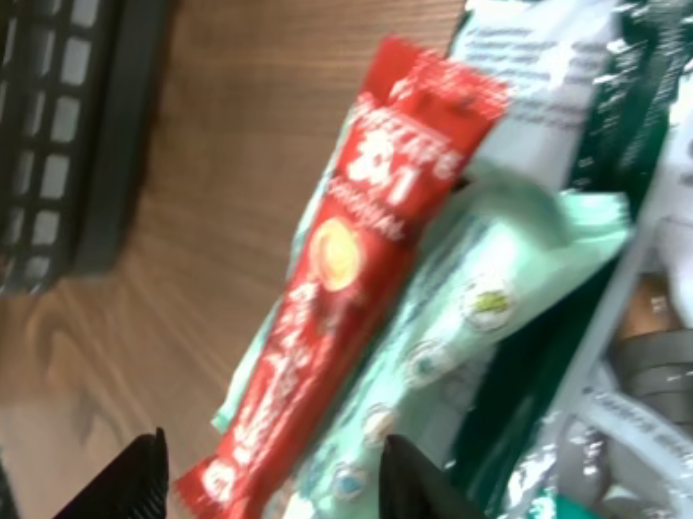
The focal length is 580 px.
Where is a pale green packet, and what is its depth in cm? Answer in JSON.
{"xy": [523, 241], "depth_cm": 12.4}
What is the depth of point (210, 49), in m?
0.326
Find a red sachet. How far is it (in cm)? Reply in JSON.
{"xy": [428, 106], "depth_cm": 12.4}
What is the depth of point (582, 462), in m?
0.127
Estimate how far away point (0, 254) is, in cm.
35.6
